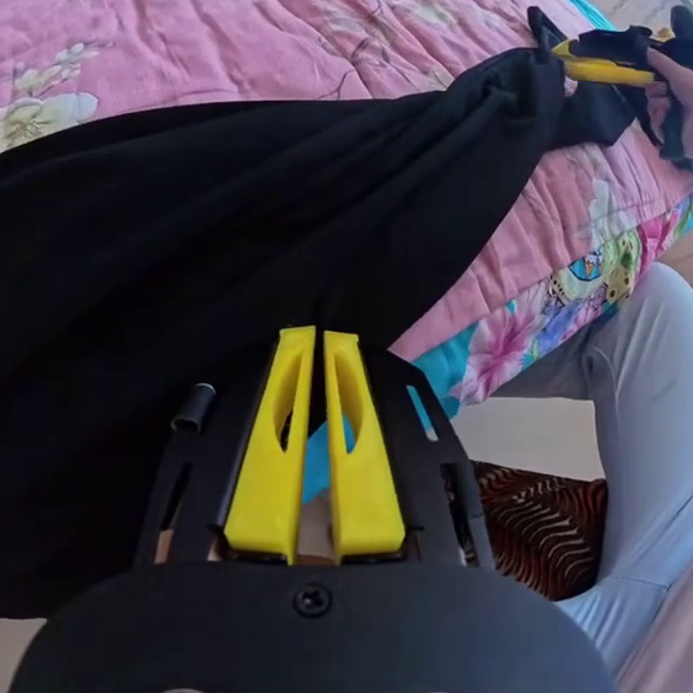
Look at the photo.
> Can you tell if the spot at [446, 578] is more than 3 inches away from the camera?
No.
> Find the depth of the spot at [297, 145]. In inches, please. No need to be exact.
7
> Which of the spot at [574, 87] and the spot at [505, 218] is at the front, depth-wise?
spot at [505, 218]
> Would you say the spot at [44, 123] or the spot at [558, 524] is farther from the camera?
spot at [558, 524]
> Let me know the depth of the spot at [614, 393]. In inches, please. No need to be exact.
15
